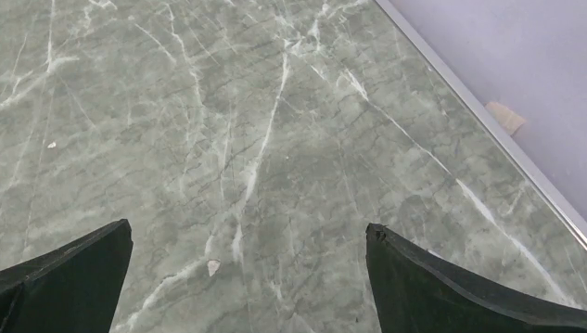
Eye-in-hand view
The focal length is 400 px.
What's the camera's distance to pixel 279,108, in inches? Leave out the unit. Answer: 10.9
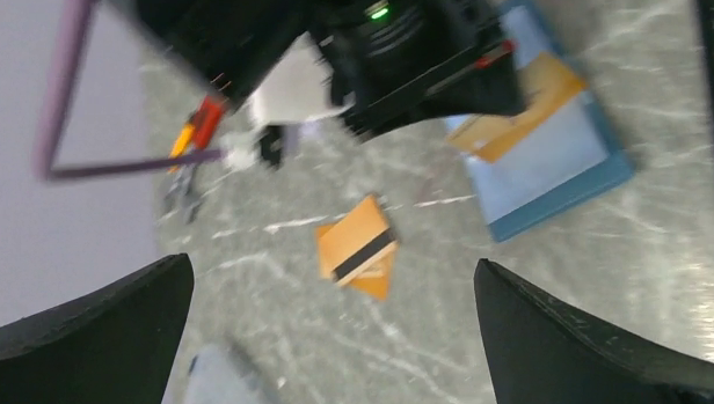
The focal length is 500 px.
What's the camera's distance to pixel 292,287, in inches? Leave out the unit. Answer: 21.8
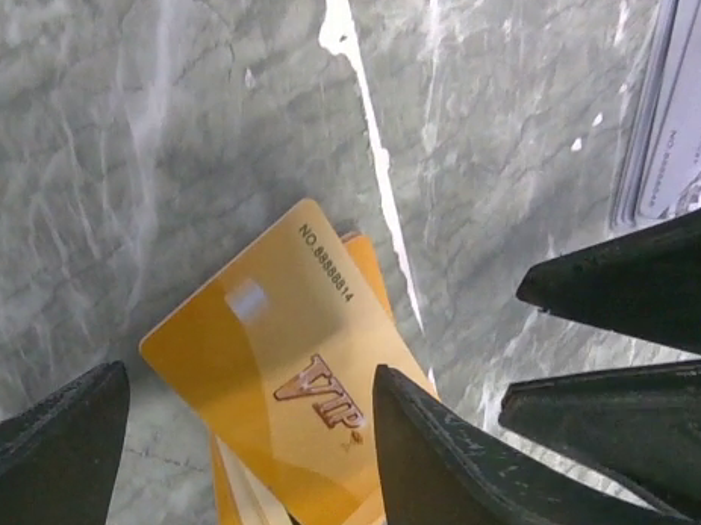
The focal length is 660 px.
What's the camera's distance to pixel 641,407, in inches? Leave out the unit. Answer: 5.4
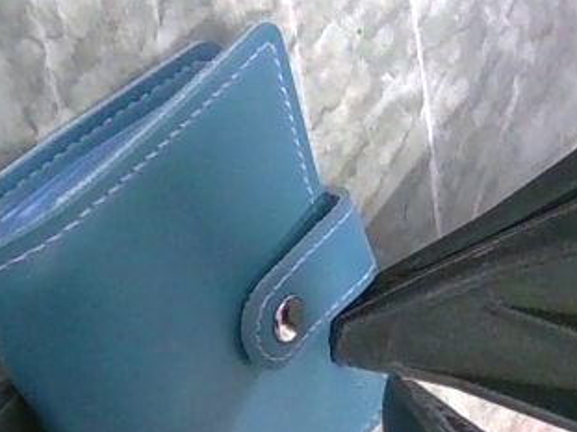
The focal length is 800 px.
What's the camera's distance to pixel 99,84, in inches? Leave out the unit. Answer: 5.9
